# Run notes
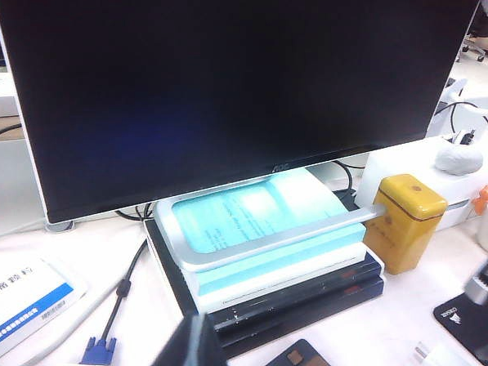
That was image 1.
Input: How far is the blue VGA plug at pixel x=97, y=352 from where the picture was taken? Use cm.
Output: 42.9
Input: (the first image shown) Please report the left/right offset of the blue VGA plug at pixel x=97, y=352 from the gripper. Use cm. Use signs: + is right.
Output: -14.9
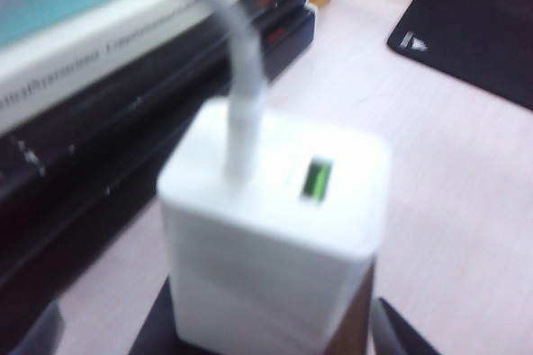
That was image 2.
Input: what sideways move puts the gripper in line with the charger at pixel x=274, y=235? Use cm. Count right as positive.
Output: 1.3
